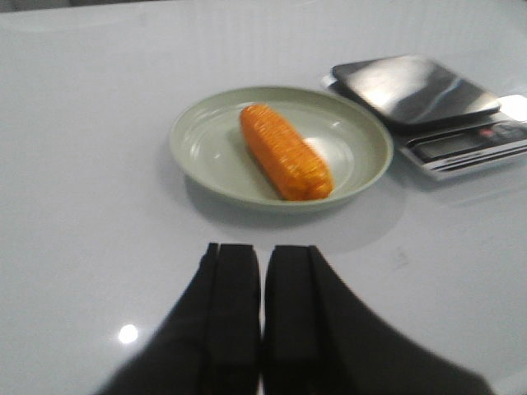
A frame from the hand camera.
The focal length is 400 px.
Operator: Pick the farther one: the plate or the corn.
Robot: The plate
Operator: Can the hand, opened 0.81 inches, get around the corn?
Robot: No
